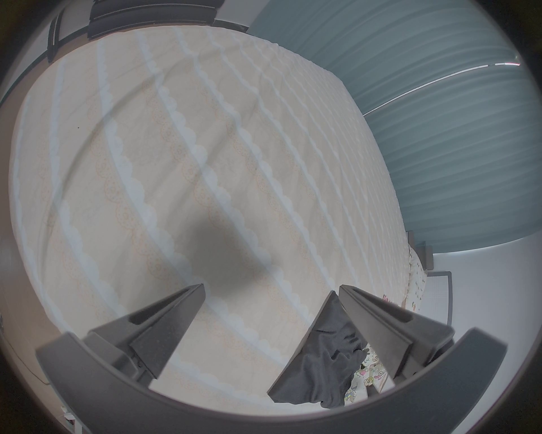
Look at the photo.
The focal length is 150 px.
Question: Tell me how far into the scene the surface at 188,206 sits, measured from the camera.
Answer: 136 millimetres.

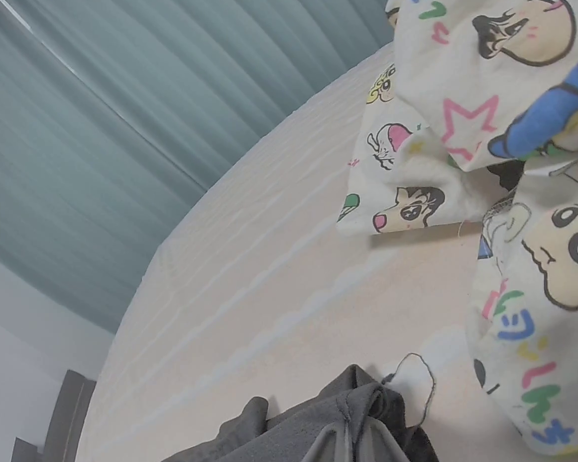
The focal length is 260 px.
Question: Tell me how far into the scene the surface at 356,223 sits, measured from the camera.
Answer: 148 millimetres.

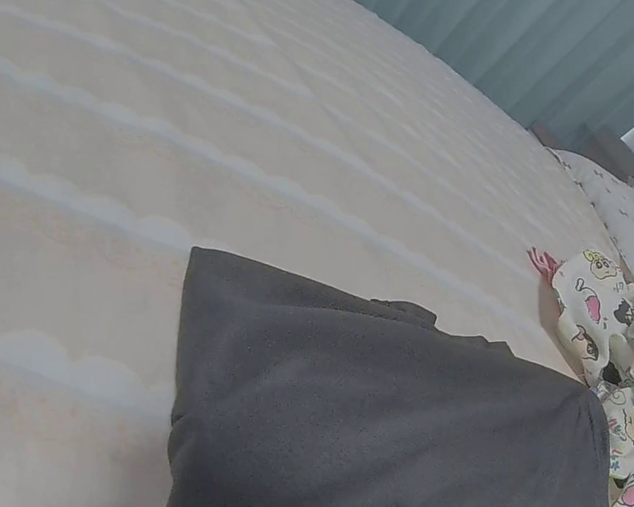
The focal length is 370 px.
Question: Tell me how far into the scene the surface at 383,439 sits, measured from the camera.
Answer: 134 millimetres.

